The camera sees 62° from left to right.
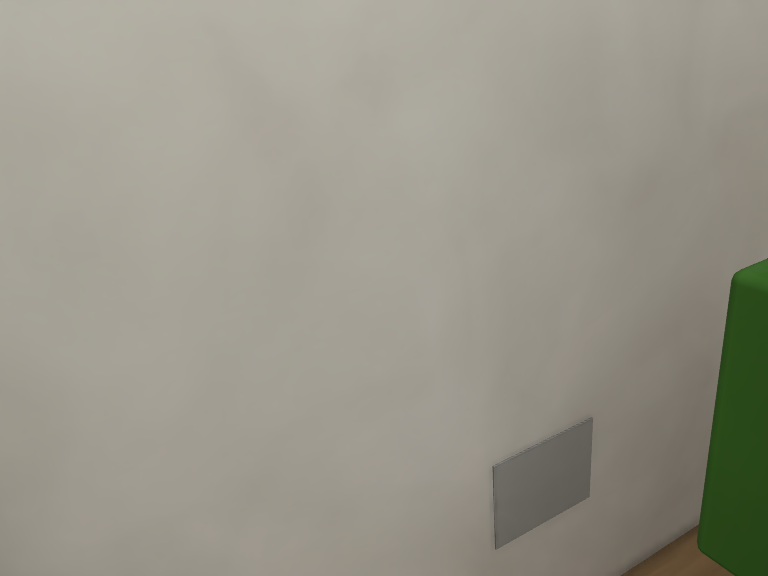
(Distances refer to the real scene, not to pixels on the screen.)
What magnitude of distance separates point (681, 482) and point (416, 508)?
0.787m

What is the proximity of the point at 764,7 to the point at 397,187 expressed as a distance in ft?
2.652

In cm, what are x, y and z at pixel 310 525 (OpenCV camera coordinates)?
(-11.3, 36.5, 97.3)

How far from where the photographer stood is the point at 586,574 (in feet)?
4.655

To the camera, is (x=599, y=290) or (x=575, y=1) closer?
(x=575, y=1)

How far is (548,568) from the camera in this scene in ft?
4.381

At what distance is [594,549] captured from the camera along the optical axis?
1.404 m

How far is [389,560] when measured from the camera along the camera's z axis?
1.084 m

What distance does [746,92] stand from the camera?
3.900 ft

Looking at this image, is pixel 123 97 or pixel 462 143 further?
pixel 462 143

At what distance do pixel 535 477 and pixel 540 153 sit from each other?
0.618m

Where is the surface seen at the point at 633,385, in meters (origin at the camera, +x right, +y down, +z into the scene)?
(0.508, 0.199, 1.290)

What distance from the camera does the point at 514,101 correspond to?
925 millimetres

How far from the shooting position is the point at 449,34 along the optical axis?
0.839 m

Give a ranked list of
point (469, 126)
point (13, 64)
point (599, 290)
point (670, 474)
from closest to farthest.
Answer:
point (13, 64) → point (469, 126) → point (599, 290) → point (670, 474)

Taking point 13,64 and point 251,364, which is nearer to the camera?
point 13,64

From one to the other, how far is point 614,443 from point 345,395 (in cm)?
68.2

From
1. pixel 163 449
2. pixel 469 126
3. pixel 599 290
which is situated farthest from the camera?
pixel 599 290

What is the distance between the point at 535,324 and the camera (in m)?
1.090

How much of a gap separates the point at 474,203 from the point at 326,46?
0.320 m

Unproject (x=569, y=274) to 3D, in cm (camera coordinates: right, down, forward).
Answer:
(32.1, -2.3, 109.5)

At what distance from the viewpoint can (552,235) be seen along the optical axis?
1.046 m

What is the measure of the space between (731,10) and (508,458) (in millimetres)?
880
